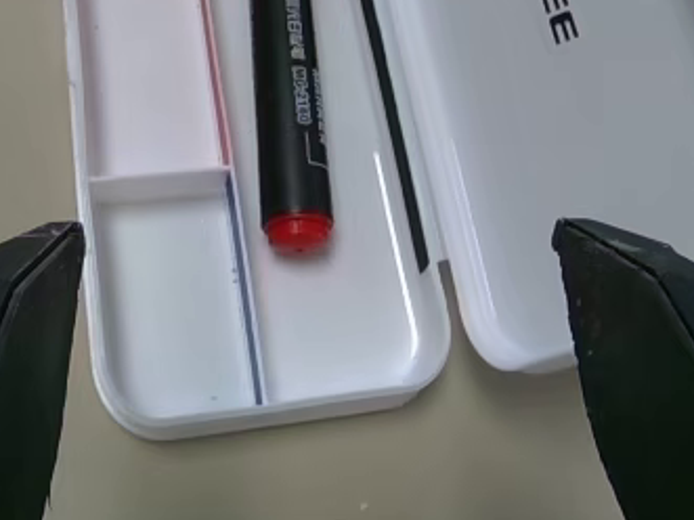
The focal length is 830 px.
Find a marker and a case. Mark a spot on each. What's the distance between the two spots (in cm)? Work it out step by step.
Marker: pixel (294, 196), depth ≈ 20.6 cm
Case: pixel (546, 26), depth ≈ 19.3 cm
Offset across the image ≈ 7.1 cm
Depth offset = 20.6 - 19.3 = 1.3 cm
Total distance = sqrt(offset across the image^2 + depth offset^2) = sqrt(7.1^2 + 1.3^2) = 7.2 cm
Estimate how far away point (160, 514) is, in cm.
19.9
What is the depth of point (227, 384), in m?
0.208
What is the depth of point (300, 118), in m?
0.213
